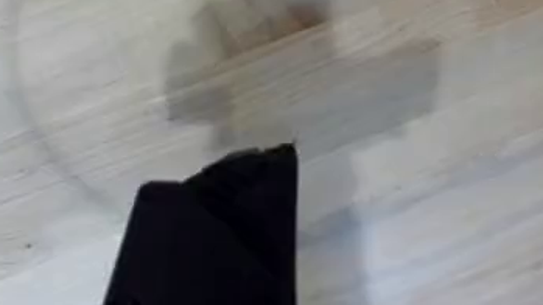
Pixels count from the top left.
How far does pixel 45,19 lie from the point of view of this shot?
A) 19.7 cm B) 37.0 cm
B

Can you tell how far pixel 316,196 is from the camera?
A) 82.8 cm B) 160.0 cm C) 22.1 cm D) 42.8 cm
D

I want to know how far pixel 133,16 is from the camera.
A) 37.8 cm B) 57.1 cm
A

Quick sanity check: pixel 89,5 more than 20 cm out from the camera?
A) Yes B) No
A

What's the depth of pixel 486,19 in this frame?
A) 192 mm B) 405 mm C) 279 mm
B

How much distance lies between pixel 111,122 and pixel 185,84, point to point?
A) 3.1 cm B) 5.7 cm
B

